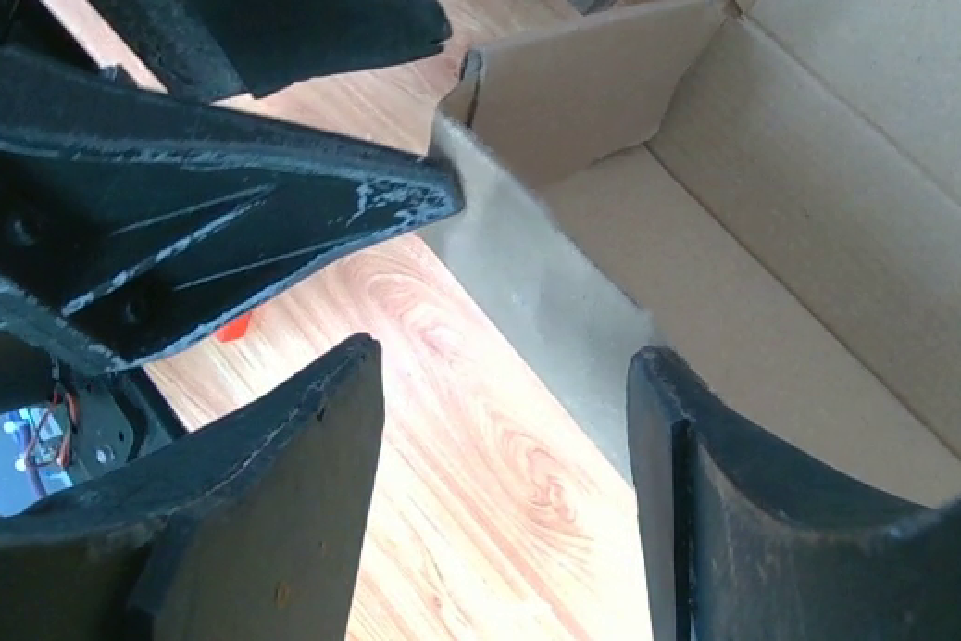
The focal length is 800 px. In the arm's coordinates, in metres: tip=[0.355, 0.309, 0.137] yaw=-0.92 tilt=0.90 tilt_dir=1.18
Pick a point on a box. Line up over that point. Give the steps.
Box: at (932, 178)
Where the gripper would land: (554, 334)
Offset right in the picture ≈ 0.057 m
Offset up in the picture ≈ 0.029 m
Picture right, in the arm's axes = (cos(yaw), sin(yaw)) = (cos(-0.92), sin(-0.92)) = (0.606, -0.796)
Picture up, in the arm's axes = (-sin(yaw), cos(yaw)) = (0.796, 0.606)
Move = offset right × picture right + offset up × picture up = 0.057 × (0.606, -0.796) + 0.029 × (0.796, 0.606) = (0.058, -0.028) m
Goal = tip + move = (0.355, 0.309) + (0.058, -0.028) = (0.413, 0.281) m
Length of the move = √(0.058² + (-0.028)²) = 0.064 m
Already lined up (within 0.02 m)? 0.064 ≥ 0.02, so no
